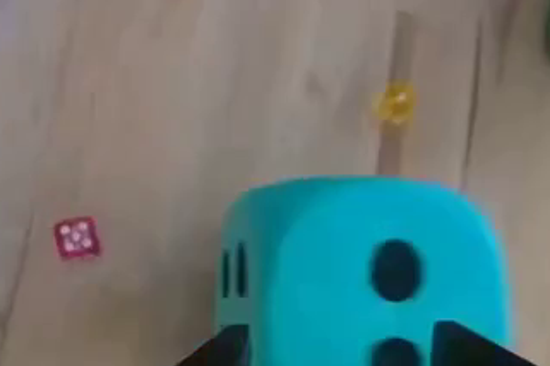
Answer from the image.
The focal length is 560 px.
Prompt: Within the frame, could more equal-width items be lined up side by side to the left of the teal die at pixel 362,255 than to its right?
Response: yes

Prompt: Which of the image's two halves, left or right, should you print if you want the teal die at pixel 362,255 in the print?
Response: right

